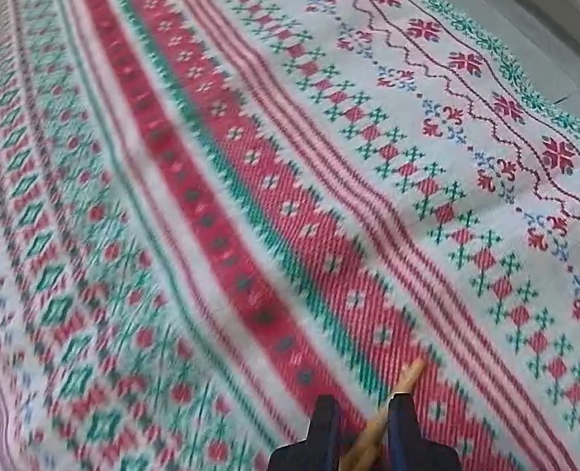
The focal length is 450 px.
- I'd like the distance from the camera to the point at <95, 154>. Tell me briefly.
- 18.8 cm or so.
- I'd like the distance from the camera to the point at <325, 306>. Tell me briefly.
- 14.5 cm or so.
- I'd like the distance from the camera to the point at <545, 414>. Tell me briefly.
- 12.2 cm or so.
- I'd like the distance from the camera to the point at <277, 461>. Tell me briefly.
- 9.2 cm or so.
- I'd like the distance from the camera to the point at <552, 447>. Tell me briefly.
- 11.8 cm or so.
